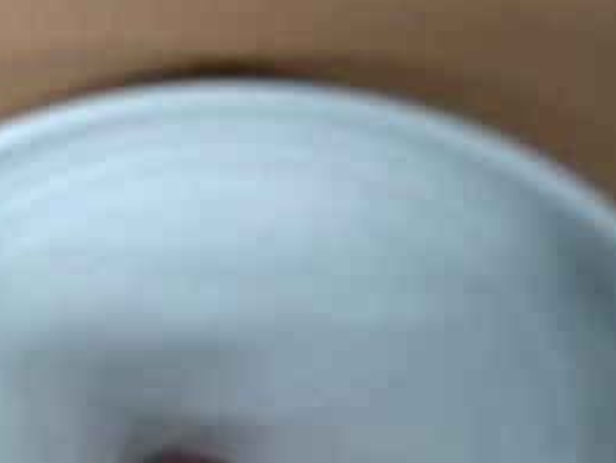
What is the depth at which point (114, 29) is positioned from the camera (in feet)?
0.523

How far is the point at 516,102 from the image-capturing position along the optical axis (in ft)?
0.553

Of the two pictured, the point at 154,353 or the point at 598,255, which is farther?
the point at 154,353

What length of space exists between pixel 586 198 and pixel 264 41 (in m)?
0.060

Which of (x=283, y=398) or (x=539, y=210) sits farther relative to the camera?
(x=283, y=398)

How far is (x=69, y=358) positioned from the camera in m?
0.184

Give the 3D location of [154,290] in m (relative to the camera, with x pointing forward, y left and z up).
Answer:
(0.177, 0.030, -0.012)

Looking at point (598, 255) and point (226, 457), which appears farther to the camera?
point (226, 457)

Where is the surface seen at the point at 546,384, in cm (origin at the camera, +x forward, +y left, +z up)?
(18.5, -4.8, -3.1)

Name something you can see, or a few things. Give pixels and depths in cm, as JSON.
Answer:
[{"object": "blue plate", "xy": [262, 292], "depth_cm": 17.8}]

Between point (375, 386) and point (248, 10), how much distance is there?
0.080 meters

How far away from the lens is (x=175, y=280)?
0.176 m

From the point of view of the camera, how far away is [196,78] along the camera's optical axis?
0.164 metres

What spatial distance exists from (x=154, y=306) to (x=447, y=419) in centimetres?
6.6

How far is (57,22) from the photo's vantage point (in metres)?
0.158

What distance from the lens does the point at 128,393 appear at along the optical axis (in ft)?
0.616

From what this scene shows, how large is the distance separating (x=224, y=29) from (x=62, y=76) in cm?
3.0

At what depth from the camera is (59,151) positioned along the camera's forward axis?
0.153 meters
